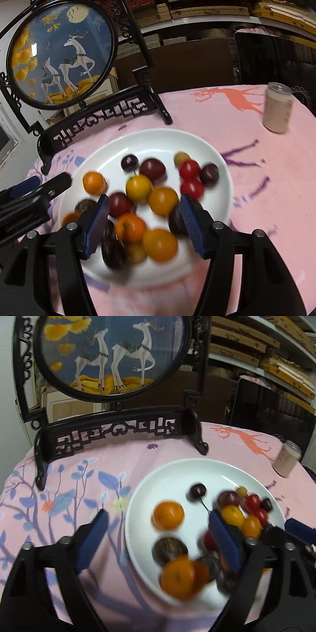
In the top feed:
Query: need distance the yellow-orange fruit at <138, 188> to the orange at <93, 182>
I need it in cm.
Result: 8.4 cm.
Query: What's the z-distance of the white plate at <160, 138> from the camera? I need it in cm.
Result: 26.9 cm.
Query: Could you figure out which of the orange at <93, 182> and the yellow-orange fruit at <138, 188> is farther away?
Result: The orange.
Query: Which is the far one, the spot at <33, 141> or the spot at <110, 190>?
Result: The spot at <33, 141>.
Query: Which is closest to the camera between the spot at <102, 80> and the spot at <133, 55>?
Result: The spot at <102, 80>.
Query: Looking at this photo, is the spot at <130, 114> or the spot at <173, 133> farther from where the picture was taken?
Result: The spot at <130, 114>.
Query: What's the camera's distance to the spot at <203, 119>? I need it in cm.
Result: 31.8 cm.
